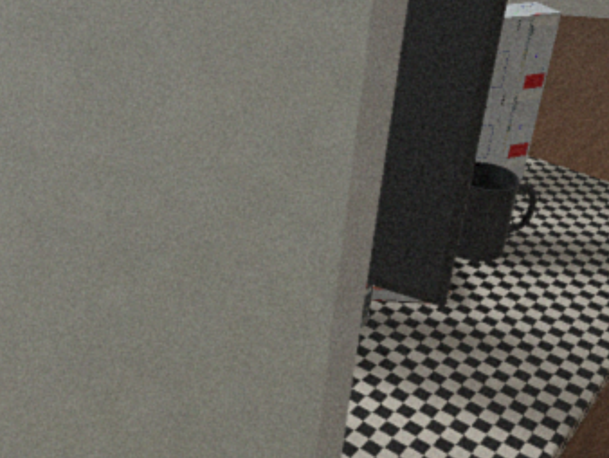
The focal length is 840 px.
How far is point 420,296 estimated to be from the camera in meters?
0.808

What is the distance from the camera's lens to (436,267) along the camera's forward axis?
786 millimetres

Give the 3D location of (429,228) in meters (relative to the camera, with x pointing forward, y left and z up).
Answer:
(0.770, -0.111, 0.001)

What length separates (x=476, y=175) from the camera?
117.4cm

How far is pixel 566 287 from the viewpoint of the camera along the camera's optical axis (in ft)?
3.669

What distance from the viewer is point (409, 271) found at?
0.799 metres

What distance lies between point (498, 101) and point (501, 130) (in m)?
0.052

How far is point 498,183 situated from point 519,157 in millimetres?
195

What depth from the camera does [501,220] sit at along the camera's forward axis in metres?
1.124

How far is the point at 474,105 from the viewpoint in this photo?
0.702 meters

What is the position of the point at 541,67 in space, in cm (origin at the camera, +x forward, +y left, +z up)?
(126.8, -34.6, 23.8)

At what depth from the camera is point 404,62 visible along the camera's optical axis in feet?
2.320

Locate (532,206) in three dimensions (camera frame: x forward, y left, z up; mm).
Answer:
(1165, -303, 31)

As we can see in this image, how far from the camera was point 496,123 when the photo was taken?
1284 millimetres
